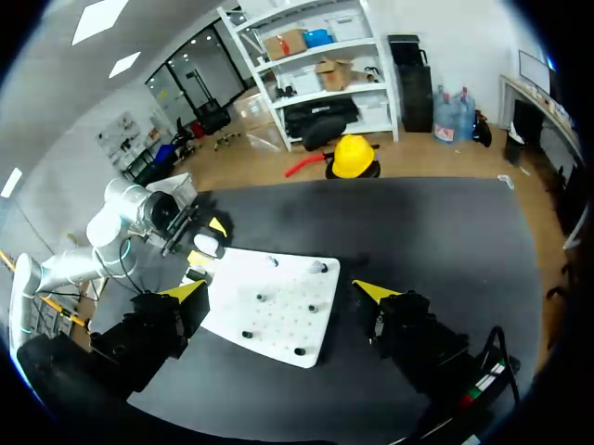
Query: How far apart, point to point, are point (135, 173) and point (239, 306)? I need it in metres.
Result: 4.143m
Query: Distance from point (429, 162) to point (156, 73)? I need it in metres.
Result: 5.179m
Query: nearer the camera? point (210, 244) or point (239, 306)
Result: Point (239, 306)
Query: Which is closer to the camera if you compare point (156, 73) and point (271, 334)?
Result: Point (271, 334)
